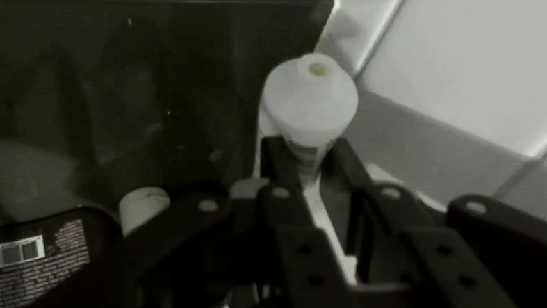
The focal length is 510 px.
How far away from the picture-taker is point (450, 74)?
17.4 centimetres

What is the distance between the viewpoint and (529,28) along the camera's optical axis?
0.15 metres

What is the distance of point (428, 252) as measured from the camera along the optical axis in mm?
102

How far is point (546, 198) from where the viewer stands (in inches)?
5.95

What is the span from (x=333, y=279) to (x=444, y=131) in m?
0.10

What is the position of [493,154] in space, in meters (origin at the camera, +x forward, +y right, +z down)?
(0.164, 0.066, 0.000)

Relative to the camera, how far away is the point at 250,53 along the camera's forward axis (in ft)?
0.73

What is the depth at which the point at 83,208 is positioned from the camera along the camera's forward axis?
0.26 meters

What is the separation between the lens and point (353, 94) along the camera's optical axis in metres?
0.15

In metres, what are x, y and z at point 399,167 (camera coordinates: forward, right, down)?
(0.201, 0.047, 0.005)

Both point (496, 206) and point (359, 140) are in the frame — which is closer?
point (496, 206)

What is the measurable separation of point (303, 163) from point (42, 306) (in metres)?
0.10

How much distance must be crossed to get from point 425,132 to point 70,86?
0.449ft

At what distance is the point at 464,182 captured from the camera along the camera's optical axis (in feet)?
0.57

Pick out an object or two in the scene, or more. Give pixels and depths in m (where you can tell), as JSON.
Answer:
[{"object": "cap", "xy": [143, 206]}, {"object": "tube", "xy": [310, 99], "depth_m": 0.145}, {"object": "wall", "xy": [521, 78], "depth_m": 0.153}, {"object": "bottle", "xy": [35, 266], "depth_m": 0.242}]

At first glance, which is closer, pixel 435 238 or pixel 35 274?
pixel 435 238

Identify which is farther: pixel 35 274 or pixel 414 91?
pixel 35 274

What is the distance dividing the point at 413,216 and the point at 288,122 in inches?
1.72
